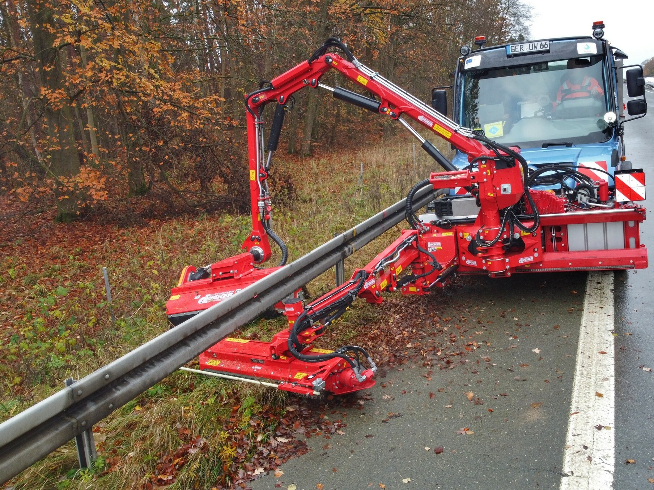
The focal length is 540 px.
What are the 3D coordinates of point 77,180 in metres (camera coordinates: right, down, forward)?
(-5.63, -1.45, 12.26)

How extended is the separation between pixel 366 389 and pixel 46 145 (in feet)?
44.4

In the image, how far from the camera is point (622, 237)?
5.73 m

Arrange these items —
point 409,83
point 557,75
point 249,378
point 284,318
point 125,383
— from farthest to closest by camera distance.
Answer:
point 409,83
point 557,75
point 284,318
point 249,378
point 125,383

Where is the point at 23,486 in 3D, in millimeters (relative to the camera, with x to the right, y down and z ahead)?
(-1805, 1437, 3230)

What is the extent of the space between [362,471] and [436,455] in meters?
0.49

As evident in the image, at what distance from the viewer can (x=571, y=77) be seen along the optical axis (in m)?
7.69

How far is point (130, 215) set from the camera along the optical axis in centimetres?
1356

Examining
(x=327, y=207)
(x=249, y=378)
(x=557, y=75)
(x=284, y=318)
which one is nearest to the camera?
(x=249, y=378)

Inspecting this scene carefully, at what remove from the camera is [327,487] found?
3217 millimetres

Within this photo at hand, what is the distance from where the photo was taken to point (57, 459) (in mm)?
3429

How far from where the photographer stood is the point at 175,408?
4.02 m

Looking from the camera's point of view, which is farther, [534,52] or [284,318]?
[534,52]

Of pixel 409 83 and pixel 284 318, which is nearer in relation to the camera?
pixel 284 318

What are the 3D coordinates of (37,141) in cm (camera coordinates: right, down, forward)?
(-878, -315, 1646)

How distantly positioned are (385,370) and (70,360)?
378cm

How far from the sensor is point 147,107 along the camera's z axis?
13166 mm

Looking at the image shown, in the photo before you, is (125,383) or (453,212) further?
(453,212)

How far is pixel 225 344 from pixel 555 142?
5.50 m

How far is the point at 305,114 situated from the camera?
27911 mm

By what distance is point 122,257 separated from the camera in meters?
11.3

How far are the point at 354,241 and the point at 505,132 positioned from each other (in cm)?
296

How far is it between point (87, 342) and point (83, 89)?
7.74 m
